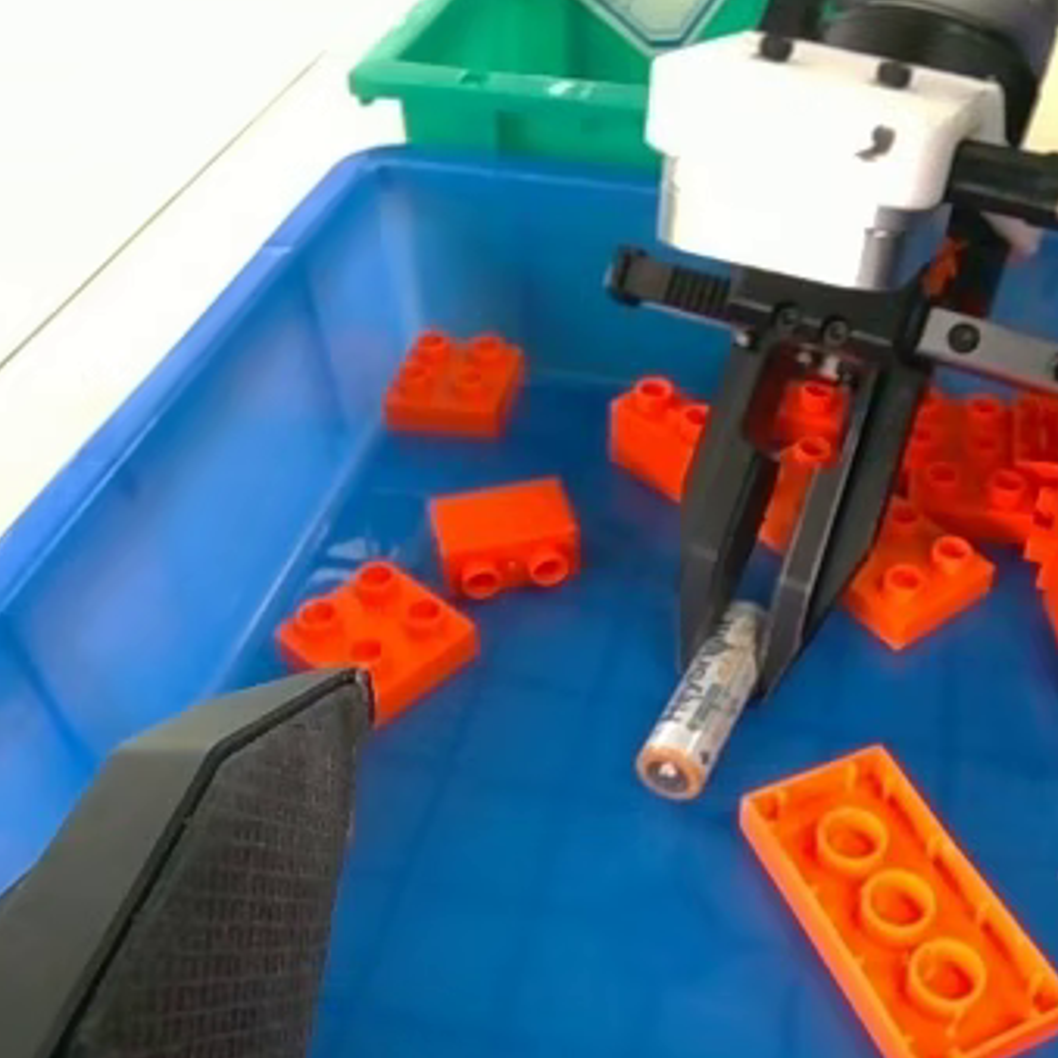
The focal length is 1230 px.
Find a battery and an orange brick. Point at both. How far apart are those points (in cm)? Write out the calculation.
Battery: pixel (675, 759), depth ~ 22.3 cm
Orange brick: pixel (919, 940), depth ~ 20.6 cm
Difference in the image plane ~ 5.0 cm
Depth difference = 22.3 - 20.6 = 1.7 cm
Distance = sqrt(difference in the image plane**2 + depth difference**2) = sqrt(5.0**2 + 1.7**2) = 5.3 cm
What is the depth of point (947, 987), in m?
0.20
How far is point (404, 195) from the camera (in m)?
0.30
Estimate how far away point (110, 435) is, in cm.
21.7
